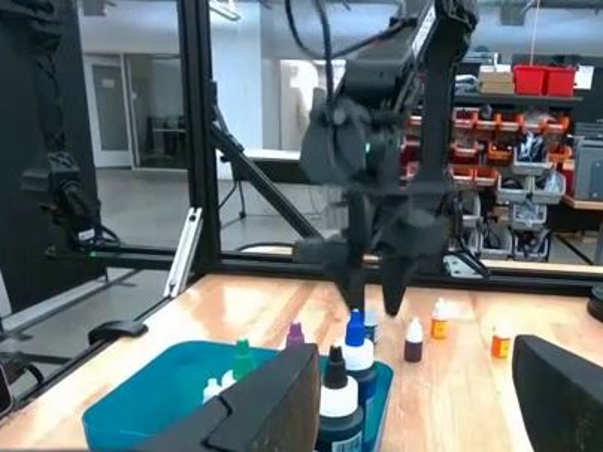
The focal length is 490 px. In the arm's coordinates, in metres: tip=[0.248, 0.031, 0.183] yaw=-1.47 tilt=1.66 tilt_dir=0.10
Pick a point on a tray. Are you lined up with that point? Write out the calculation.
Tray: pixel (161, 403)
Spot straight below the gripper: below the picture
Error right in the picture ≈ -0.169 m
Error up in the picture ≈ 0.230 m
Picture right, in the arm's axes = (cos(yaw), sin(yaw)) = (cos(-1.47), sin(-1.47)) = (0.101, -0.995)
Picture up, in the arm's axes = (-sin(yaw), cos(yaw)) = (0.995, 0.101)
Move = error right · picture right + error up · picture up = -0.169 · (0.101, -0.995) + 0.230 · (0.995, 0.101) = (0.212, 0.191) m
Target = tip + move = (0.248, 0.031) + (0.212, 0.191) = (0.460, 0.222) m
Length of the move = √(0.212² + 0.191²) = 0.285 m
Lined up (within 0.02 m)? 0.285 ≥ 0.02, so no
